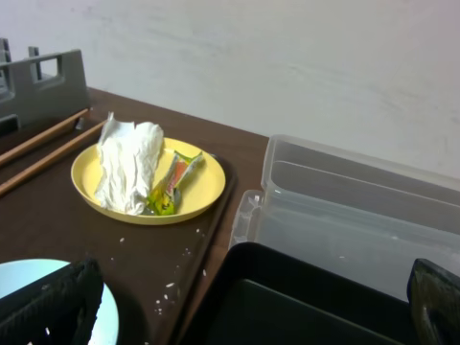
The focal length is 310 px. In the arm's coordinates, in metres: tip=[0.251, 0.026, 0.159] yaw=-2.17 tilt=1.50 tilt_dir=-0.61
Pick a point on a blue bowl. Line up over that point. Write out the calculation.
Blue bowl: pixel (5, 281)
Spot straight below the gripper: below the picture
Gap right in the picture ≈ -0.150 m
Gap up in the picture ≈ 0.081 m
Picture right, in the arm's axes = (cos(yaw), sin(yaw)) = (cos(-2.17), sin(-2.17)) = (-0.564, -0.826)
Picture up, in the arm's axes = (-sin(yaw), cos(yaw)) = (0.826, -0.564)
Move = gap right * picture right + gap up * picture up = -0.150 * (-0.564, -0.826) + 0.081 * (0.826, -0.564) = (0.152, 0.078) m
Goal = tip + move = (0.251, 0.026) + (0.152, 0.078) = (0.403, 0.104) m
Distance to move = sqrt(0.152^2 + 0.078^2) = 0.171 m
Lined up to begin with (within 0.02 m)? 0.171 >= 0.02, so no
